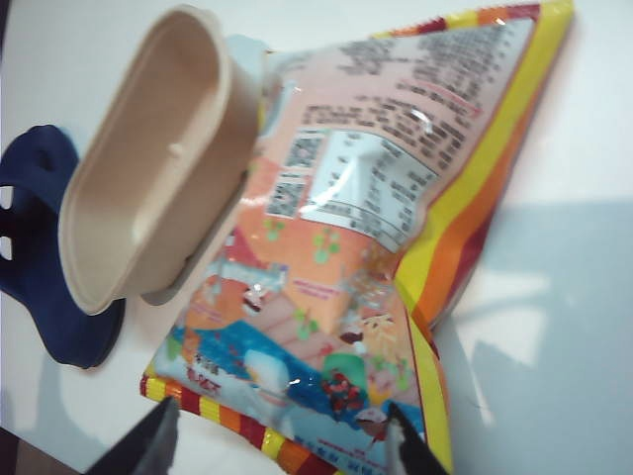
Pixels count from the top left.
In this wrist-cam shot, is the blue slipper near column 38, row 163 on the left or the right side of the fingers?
left

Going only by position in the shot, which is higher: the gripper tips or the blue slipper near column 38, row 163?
the blue slipper near column 38, row 163

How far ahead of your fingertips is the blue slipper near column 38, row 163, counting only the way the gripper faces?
304 mm

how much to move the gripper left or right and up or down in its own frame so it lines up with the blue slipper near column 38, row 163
left 247 mm; down 71 mm

